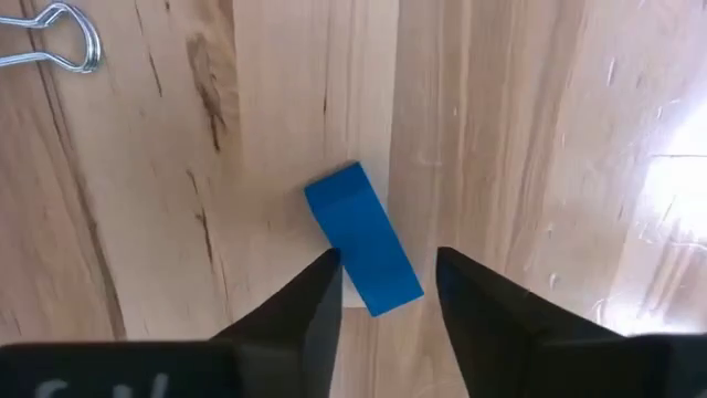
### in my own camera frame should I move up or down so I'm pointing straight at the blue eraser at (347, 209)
Up

